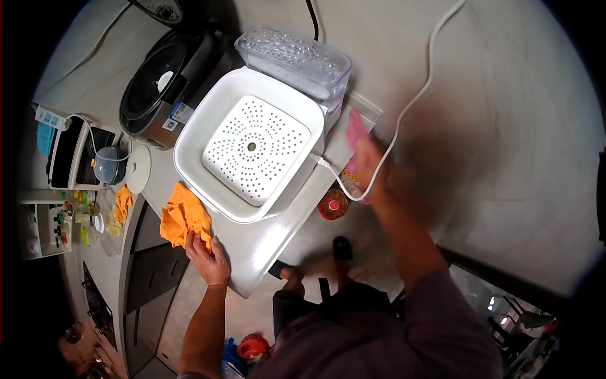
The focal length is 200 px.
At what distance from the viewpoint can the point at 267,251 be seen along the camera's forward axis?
0.469 metres

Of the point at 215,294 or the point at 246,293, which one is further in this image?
the point at 246,293

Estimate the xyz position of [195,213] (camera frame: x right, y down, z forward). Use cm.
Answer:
(-32.2, 4.3, 45.7)

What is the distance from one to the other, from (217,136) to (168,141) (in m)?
0.150

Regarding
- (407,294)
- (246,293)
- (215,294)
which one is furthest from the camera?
(246,293)

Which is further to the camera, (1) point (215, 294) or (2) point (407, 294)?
(1) point (215, 294)

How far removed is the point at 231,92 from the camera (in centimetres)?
33.8

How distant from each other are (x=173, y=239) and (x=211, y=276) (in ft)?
0.531

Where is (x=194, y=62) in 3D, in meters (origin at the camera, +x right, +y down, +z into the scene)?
(-0.255, -0.287, 0.279)

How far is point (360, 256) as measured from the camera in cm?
121.9

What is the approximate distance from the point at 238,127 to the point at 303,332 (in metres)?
0.474

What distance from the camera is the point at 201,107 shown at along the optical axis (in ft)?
1.010

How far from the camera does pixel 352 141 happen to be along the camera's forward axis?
43.5 centimetres

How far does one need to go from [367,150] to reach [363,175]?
61mm

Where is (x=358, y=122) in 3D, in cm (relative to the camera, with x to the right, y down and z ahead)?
(10.8, -18.1, 43.8)

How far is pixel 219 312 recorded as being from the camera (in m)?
0.363

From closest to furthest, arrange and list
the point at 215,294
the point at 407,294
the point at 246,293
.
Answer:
the point at 407,294
the point at 215,294
the point at 246,293

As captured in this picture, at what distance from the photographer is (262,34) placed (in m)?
0.240

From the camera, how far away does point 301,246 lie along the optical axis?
4.033ft

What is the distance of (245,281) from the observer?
1.507 ft

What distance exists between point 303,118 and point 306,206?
200 millimetres

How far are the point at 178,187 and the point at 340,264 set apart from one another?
104.4cm
